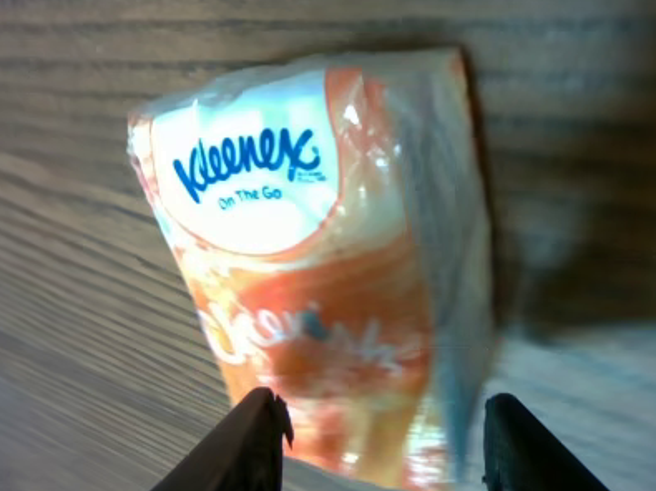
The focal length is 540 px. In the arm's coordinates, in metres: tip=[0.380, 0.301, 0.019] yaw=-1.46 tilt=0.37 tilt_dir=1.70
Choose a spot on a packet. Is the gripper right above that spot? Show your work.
Packet: at (304, 163)
Spot straight below the gripper: (396, 419)
Offset right in the image ≈ -0.012 m
Offset up in the image ≈ 0.048 m
Image right, in the arm's axes = (cos(yaw), sin(yaw)) = (cos(-1.46), sin(-1.46)) = (0.111, -0.994)
Image up, in the arm's axes = (-sin(yaw), cos(yaw)) = (0.994, 0.111)
Move = offset right × image right + offset up × image up = -0.012 × (0.111, -0.994) + 0.048 × (0.994, 0.111) = (0.046, 0.017) m
Target = tip + move = (0.380, 0.301) + (0.046, 0.017) = (0.426, 0.318) m
Distance to move = √(0.046² + 0.017²) = 0.049 m
Lined up (within 0.02 m)? 0.049 ≥ 0.02, so no
